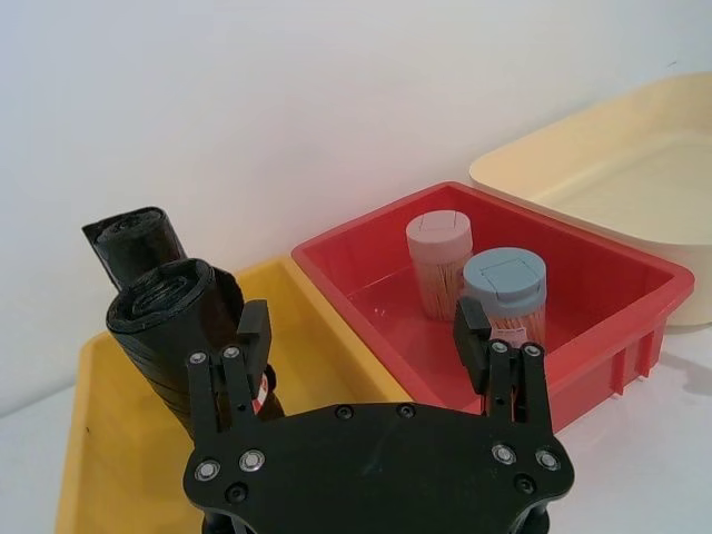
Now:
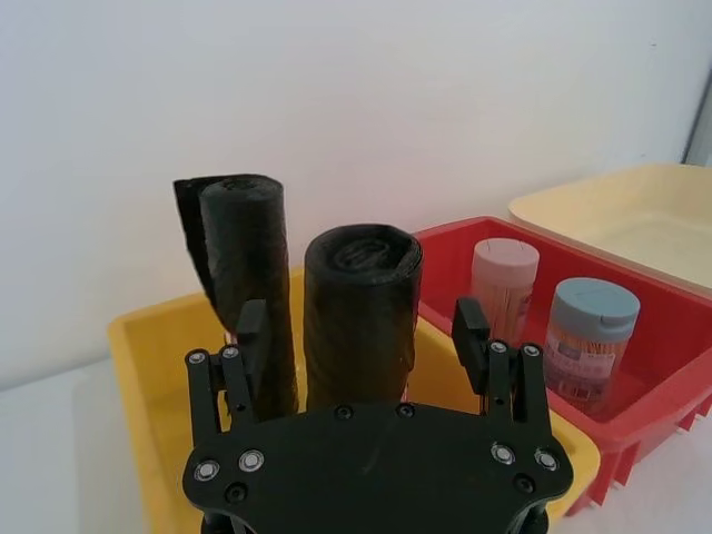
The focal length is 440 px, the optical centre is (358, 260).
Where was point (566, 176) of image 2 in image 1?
[559, 114]
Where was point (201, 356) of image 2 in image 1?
on the gripper
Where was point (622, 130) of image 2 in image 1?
[625, 46]
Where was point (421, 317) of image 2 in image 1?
[336, 310]
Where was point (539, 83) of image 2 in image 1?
[495, 25]
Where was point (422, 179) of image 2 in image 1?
[375, 157]
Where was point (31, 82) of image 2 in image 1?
out of view
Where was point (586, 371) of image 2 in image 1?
hidden
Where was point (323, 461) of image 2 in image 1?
on the gripper
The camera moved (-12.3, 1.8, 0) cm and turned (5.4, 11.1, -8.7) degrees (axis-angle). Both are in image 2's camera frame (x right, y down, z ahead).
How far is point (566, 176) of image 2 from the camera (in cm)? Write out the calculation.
Match in image 1: (559, 114)
Lens distortion: small
Corrected for the turn = (559, 114) rotated by (-5.4, -11.1, 8.7) degrees = (475, 190)
Parallax in x = 475 - 566 = -91 px
Pixels from centre = 475 - 358 = 117 px
Depth = (focal length * move right - pixels from centre * move ahead) / parallax = (440 * (-12.3) - 117 * 0) / (-91) = (-5412 - 0) / (-91) = -5412 / (-91) = 59.5 cm
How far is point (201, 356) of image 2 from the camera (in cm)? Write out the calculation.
Match in image 1: it moves with the camera, so can't triangulate
Estimated depth: about 15.0 cm
